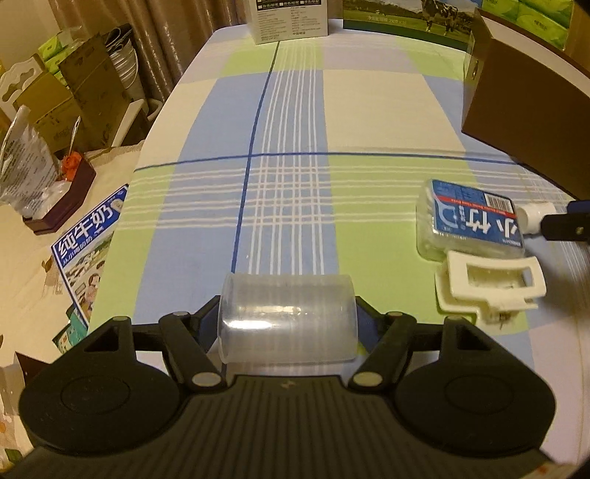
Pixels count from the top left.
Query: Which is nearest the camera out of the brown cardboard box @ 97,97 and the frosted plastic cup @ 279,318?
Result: frosted plastic cup
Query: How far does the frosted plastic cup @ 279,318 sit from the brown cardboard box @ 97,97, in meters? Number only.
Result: 1.05
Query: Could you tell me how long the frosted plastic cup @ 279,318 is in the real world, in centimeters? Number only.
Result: 7
